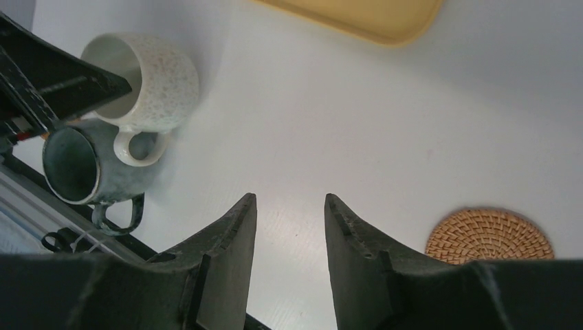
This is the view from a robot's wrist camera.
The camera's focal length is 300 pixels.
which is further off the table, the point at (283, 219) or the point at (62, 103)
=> point at (62, 103)
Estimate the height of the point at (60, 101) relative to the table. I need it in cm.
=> 14.0
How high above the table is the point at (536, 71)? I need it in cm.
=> 0.0
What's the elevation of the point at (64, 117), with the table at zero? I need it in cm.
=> 14.0
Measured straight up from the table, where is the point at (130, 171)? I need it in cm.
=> 5.4
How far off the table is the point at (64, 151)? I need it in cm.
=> 6.8
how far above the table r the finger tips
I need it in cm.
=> 15.2
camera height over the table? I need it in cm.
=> 28.9
